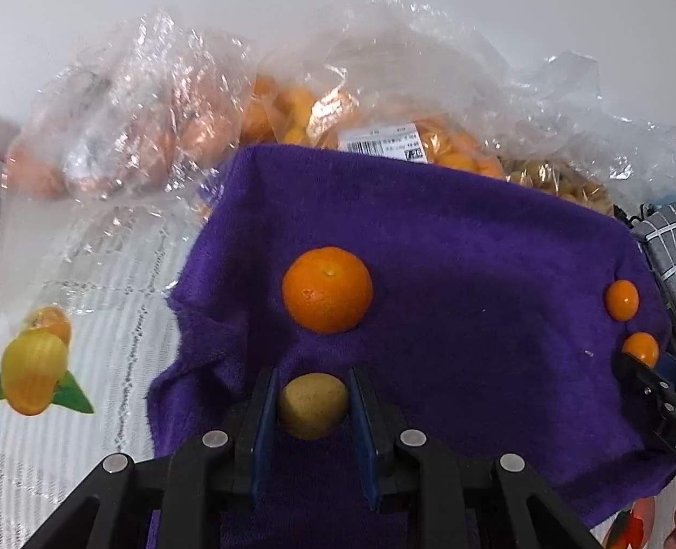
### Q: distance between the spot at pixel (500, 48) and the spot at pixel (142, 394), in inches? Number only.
13.1

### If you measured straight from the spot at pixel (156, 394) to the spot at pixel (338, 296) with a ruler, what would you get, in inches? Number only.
3.2

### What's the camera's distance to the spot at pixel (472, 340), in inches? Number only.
6.5

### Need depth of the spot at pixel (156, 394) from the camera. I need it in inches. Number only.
3.8

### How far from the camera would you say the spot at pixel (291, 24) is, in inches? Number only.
8.1

